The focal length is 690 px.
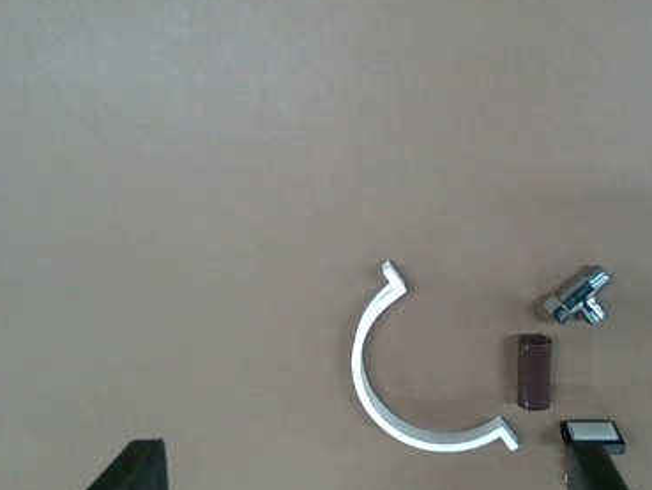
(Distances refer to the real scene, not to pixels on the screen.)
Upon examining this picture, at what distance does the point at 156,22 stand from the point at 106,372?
31.3cm

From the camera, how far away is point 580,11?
1.771 feet

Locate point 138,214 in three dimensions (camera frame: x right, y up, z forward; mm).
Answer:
(-161, 27, 620)

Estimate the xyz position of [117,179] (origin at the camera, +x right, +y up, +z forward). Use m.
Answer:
(-0.178, 0.057, 0.616)

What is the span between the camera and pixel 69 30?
1.959ft

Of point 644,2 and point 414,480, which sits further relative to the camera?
point 414,480

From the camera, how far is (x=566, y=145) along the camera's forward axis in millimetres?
561

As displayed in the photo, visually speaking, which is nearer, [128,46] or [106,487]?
[106,487]

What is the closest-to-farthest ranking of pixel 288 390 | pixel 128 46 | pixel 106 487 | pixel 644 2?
pixel 106 487 < pixel 644 2 < pixel 128 46 < pixel 288 390

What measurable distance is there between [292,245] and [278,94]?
129 millimetres

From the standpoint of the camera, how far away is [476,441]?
1.980 feet

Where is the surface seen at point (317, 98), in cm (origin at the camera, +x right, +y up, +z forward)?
(-0.6, 12.4, 58.1)

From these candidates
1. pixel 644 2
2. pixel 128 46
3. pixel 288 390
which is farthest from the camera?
pixel 288 390

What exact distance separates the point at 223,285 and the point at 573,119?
1.103 ft

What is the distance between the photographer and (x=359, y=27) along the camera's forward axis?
22.26 inches

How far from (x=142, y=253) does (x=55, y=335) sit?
4.40 inches

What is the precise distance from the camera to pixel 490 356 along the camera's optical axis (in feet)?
1.978

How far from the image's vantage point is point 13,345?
65.7 cm

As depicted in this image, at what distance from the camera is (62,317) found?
0.646m

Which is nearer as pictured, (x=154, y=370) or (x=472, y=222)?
(x=472, y=222)

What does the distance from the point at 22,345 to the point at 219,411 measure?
0.615 ft

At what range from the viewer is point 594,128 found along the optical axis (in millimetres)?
555

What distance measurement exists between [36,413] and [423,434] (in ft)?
1.166
